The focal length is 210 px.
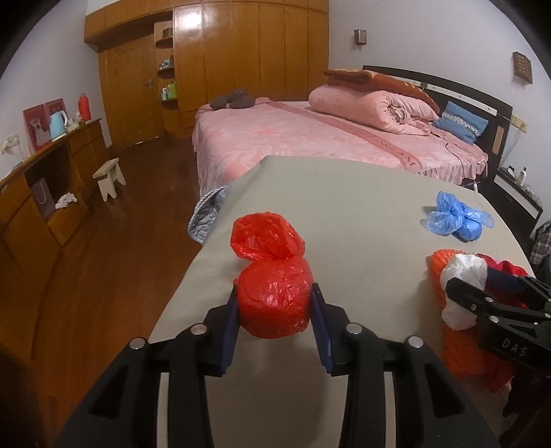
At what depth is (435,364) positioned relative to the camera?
0.156 feet

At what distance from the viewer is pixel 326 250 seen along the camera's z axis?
0.700 ft

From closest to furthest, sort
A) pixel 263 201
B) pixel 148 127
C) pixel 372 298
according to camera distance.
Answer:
pixel 372 298 < pixel 263 201 < pixel 148 127

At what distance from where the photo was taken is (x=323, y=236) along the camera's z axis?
0.229 meters

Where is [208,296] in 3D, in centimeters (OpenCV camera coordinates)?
(-5.8, 5.4, 17.2)

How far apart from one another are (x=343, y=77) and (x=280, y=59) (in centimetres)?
215.4

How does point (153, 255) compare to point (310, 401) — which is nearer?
point (310, 401)

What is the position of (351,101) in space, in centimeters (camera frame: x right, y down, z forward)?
(40.8, -71.6, 91.2)

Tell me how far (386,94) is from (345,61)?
90.42 inches

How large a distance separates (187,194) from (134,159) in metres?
1.481

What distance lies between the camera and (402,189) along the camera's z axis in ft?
1.044

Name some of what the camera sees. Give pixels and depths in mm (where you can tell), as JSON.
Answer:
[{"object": "knotted red plastic bag", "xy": [272, 293], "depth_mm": 101}, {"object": "grey table", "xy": [362, 207], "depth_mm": 272}, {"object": "wooden wardrobe", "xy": [224, 62], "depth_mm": 2059}, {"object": "small stool", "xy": [110, 176], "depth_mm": 1298}, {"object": "low wooden cabinet", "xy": [52, 183]}, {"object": "pink bed", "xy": [327, 141], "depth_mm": 683}]

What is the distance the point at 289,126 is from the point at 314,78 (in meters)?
2.697

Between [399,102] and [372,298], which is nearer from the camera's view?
[372,298]

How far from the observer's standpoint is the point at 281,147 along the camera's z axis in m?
0.613

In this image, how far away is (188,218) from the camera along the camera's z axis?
3.801 feet

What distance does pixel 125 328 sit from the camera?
63.2cm

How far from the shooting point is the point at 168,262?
90.7 cm
